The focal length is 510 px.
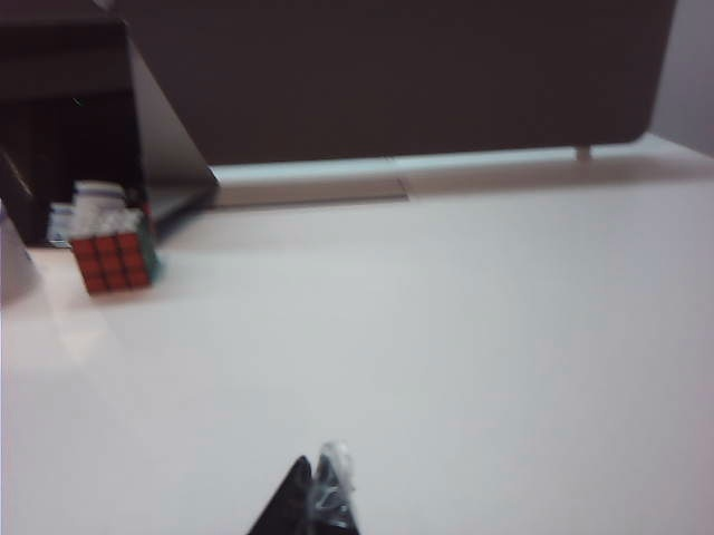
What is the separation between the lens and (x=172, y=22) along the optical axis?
2.213 feet

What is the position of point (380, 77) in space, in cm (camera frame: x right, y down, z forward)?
(2.5, -27.3, 73.7)

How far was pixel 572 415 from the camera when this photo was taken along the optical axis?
0.33 metres

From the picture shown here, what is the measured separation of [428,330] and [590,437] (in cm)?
14.4

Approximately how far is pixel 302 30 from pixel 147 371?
0.52 m

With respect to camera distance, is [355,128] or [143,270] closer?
[143,270]

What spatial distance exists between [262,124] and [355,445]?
1.836 ft

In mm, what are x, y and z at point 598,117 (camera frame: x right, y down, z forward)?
(371, -234, 805)

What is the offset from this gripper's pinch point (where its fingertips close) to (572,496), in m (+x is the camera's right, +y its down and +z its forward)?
(0.124, 0.089, 0.184)

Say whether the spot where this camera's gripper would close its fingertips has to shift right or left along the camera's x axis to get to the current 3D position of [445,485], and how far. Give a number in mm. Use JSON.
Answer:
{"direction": "right", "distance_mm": 55}

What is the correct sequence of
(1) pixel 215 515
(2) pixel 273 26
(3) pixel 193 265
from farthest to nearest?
(2) pixel 273 26
(3) pixel 193 265
(1) pixel 215 515

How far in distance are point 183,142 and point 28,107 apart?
0.17 metres

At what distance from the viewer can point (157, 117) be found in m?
0.59

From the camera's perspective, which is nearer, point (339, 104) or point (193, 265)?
point (193, 265)

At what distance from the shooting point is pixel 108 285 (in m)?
0.48

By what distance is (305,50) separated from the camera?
0.71 m

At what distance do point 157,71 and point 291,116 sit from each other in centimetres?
18.9

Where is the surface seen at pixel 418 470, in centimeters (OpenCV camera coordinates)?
(3.2, 12.0, 29.7)

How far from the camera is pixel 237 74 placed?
0.71m

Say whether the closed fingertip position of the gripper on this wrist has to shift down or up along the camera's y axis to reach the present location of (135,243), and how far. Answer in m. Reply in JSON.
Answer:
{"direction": "up", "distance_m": 0.058}

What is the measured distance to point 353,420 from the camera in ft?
1.09

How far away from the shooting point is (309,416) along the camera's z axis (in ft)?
1.11

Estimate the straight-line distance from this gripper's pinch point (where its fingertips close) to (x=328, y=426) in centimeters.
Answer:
24.3

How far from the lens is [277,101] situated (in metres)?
0.74

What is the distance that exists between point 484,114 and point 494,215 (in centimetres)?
22.8

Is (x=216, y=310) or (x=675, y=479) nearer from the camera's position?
(x=675, y=479)

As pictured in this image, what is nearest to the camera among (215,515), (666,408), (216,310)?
(215,515)
